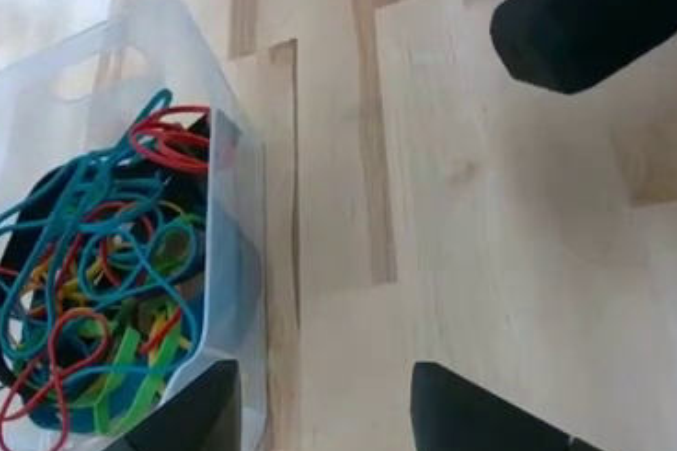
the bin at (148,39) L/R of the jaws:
left
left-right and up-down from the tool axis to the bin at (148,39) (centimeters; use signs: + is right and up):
[-9.2, 7.3]
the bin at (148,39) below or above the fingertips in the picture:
above
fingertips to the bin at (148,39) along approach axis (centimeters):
31.7
